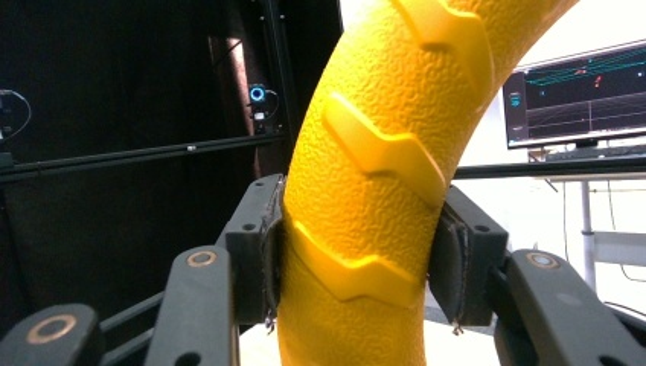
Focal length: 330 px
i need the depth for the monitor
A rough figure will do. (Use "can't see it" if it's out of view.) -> About 1.33 m
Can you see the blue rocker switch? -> No
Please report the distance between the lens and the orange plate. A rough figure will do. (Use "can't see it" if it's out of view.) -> can't see it
